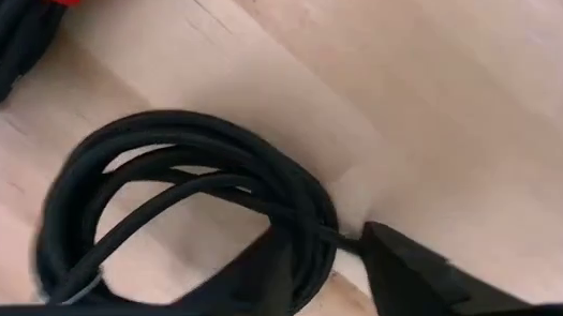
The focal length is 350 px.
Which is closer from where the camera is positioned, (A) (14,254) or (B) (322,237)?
(B) (322,237)

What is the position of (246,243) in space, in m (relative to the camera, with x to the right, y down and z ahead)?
(-0.012, 0.029, 0.117)

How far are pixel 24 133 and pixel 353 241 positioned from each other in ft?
0.40

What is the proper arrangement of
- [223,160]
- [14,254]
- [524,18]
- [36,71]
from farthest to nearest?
[14,254], [36,71], [223,160], [524,18]

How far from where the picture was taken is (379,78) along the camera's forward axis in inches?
3.44

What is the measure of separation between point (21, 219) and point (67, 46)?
85 mm

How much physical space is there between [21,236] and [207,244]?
0.311 feet

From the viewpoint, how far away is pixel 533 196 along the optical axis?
3.49 inches

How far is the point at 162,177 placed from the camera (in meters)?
0.10

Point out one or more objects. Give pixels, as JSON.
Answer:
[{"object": "coiled cable", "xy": [190, 207]}]

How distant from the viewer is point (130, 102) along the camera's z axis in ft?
0.36

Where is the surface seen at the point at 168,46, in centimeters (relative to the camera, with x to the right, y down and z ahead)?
(-3.1, -3.1, 10.0)

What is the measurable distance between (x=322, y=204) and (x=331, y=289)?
0.04m

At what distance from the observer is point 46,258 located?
9.6 cm

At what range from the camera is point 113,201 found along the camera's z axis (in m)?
0.12

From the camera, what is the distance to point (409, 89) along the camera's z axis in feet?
0.28

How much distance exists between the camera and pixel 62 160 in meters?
0.13

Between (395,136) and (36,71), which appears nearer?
(395,136)
